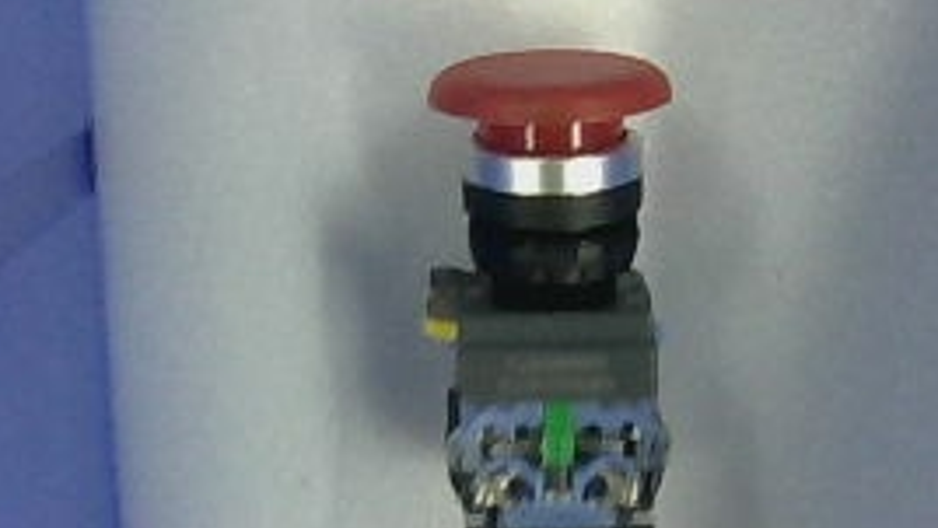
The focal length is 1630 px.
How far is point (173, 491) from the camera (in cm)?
30.0
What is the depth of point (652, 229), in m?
0.290
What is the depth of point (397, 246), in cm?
28.9
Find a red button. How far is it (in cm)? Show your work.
Location: (558, 103)
Edges: (432, 103), (663, 103)
Size in pixels = 663 - 432 = 231 px
True size ≈ 3.6 cm
Depth = focal length × true size / size in pixels = 1630 × 3.6 / 231 = 25.4 cm
